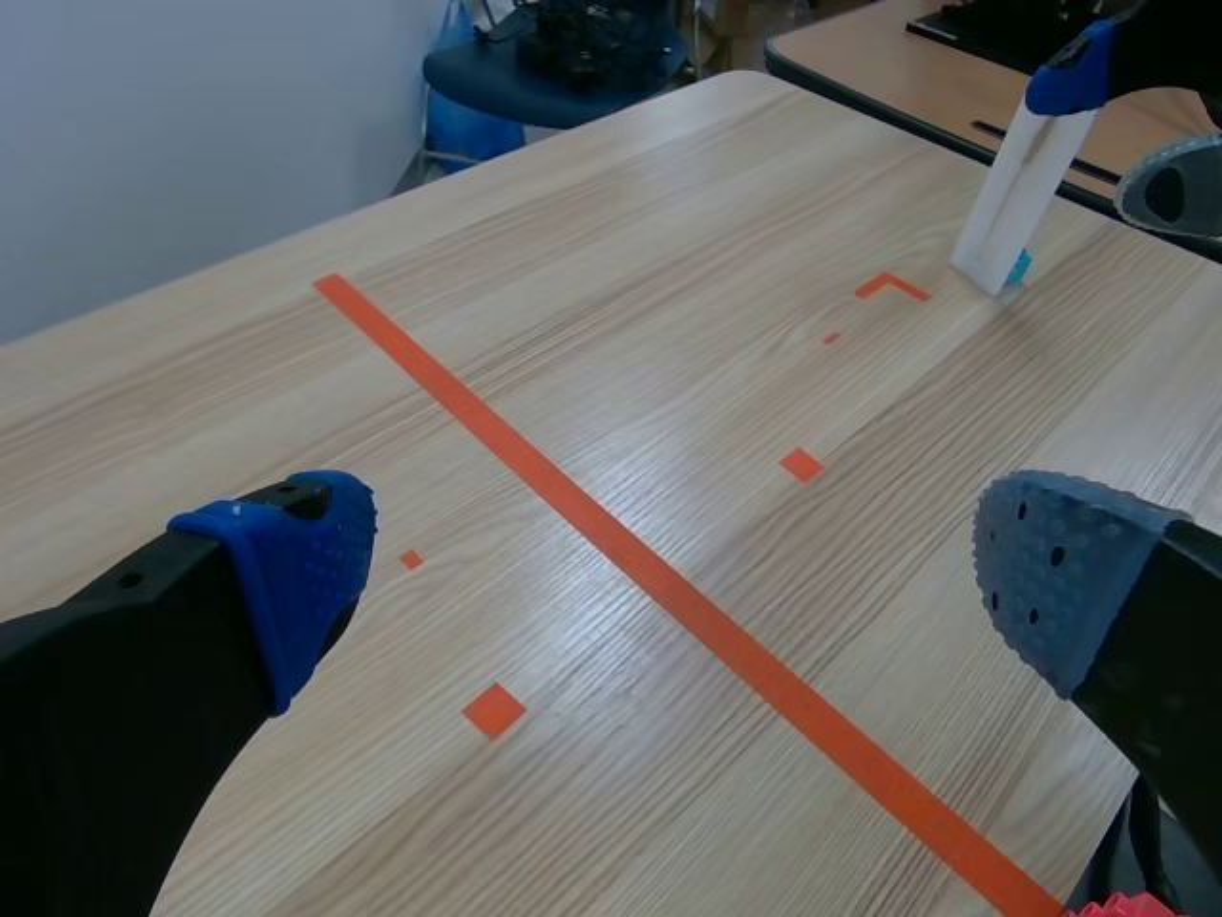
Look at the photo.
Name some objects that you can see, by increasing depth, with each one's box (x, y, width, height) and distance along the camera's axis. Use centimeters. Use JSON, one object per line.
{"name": "blue chair", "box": [424, 10, 263, 120], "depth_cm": 135.0}
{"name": "blue plastic bag", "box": [428, 0, 97, 172], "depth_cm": 155.0}

